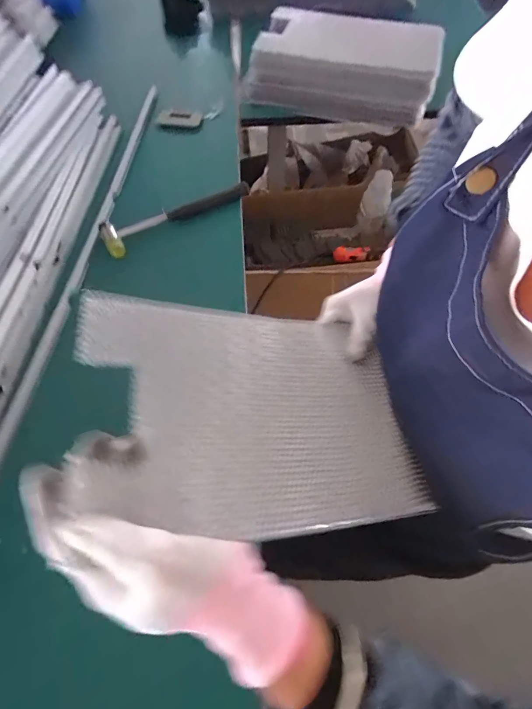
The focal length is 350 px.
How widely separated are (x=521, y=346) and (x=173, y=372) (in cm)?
24.8

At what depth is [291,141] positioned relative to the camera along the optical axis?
1.119 m

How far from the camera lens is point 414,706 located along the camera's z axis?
19.3cm

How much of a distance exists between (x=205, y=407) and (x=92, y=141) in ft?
1.932

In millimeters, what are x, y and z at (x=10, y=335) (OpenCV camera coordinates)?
(-312, -23, 428)

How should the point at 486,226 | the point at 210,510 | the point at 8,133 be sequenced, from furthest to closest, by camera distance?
the point at 8,133
the point at 210,510
the point at 486,226

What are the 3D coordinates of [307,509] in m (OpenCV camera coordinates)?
(0.033, 0.123, 0.278)

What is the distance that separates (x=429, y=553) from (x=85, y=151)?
2.630 ft

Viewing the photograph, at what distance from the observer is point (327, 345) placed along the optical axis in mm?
368

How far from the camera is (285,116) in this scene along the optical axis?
697 mm

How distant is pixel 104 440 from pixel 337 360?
0.229m

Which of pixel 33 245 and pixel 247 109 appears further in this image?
pixel 247 109

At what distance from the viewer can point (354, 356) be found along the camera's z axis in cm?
36.4

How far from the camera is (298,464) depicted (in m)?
0.295

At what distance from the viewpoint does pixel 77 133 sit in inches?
23.43

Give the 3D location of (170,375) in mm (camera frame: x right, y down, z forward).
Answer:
(-80, 18, 296)

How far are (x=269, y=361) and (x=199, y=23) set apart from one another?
1.075 m

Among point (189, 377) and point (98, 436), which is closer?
point (98, 436)

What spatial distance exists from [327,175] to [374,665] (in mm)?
1280

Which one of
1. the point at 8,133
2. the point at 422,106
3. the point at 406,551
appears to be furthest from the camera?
the point at 422,106

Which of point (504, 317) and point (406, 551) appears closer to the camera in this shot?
point (504, 317)

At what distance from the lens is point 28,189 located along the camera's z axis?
49.8 cm

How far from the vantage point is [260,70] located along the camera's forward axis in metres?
0.684
